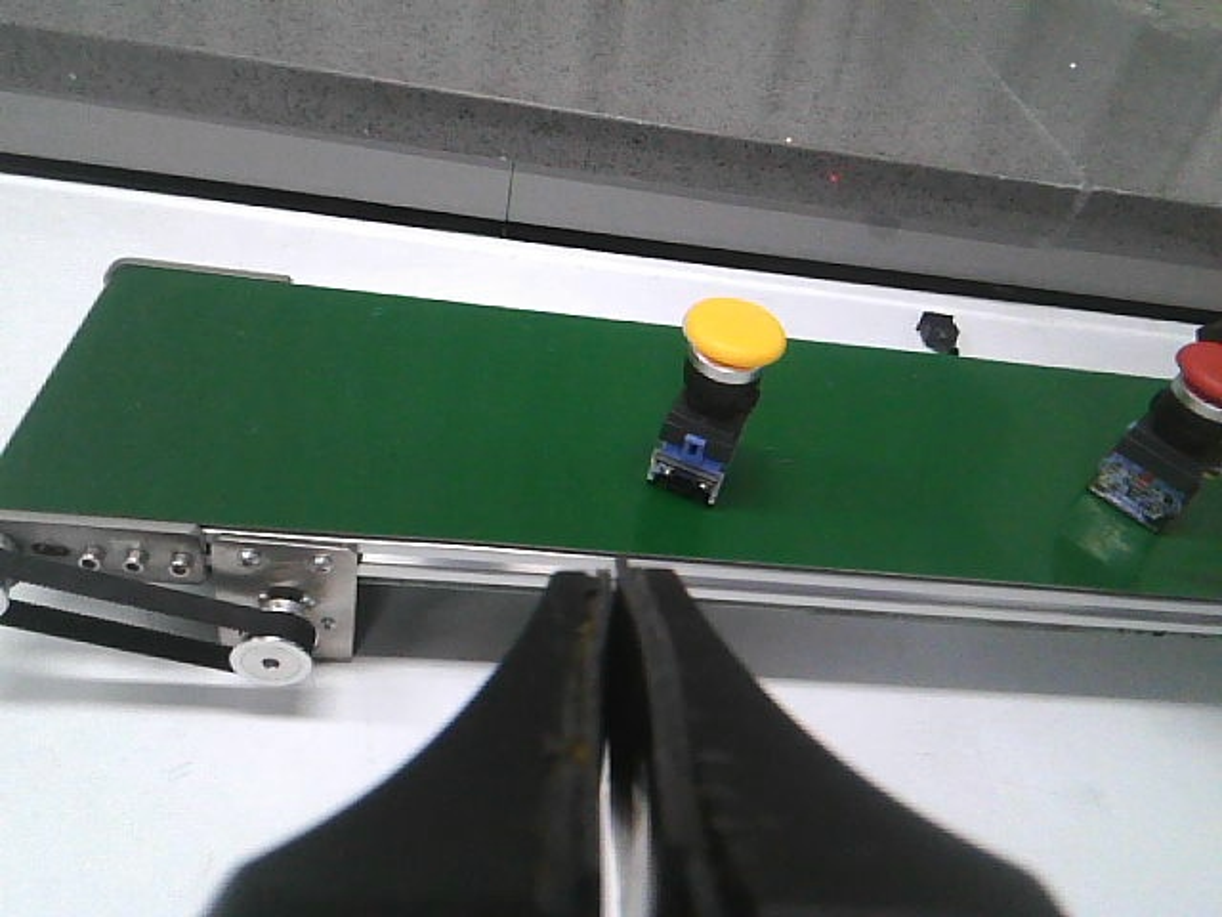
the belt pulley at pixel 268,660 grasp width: 2.7 centimeters
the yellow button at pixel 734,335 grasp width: 3.7 centimeters
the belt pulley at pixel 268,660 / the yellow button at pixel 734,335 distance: 20.0 centimeters
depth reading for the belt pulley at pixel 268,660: 33.1 centimeters
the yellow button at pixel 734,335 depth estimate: 33.3 centimeters
